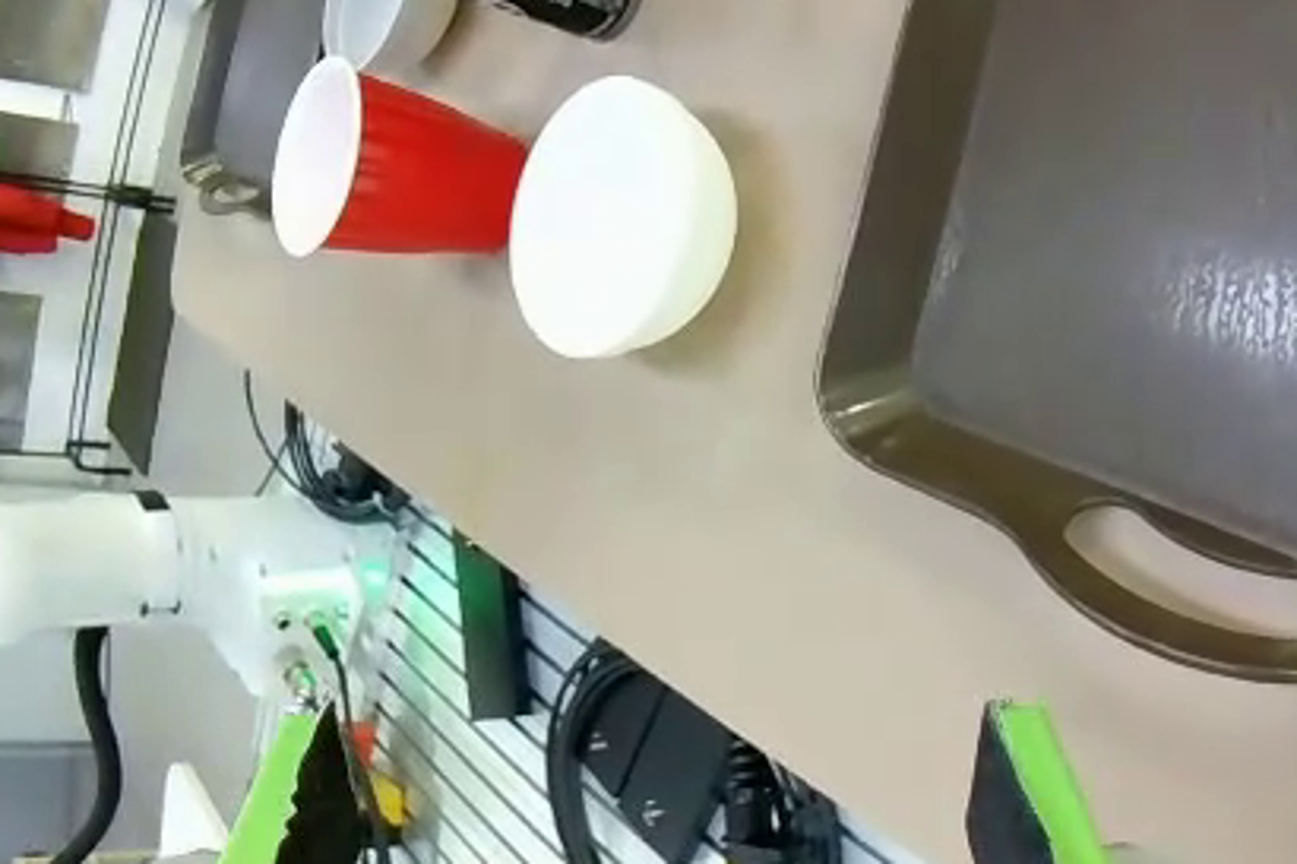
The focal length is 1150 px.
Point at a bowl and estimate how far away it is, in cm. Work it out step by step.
Location: (627, 194)
Edges: (623, 77), (623, 352)
Apparent size = 352 - 77 = 275 px
Physical size ≈ 10.9 cm
Depth = focal length · physical size / apparent size = 1150 · 10.9 / 275 = 45.6 cm
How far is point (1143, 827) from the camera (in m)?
0.306
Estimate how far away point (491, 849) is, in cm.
81.0
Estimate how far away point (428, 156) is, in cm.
52.0
